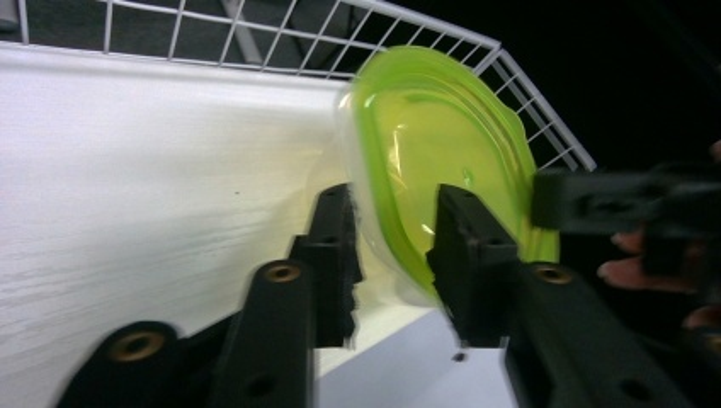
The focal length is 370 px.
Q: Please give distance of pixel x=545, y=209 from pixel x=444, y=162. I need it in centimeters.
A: 4.6 centimeters
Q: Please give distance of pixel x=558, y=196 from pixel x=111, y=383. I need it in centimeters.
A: 15.4 centimeters
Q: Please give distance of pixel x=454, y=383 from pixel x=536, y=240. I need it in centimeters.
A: 31.8 centimeters
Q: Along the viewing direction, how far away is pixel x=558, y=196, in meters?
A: 0.149 meters
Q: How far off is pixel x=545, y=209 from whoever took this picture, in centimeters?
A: 15.3 centimeters
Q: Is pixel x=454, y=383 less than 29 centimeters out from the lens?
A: No
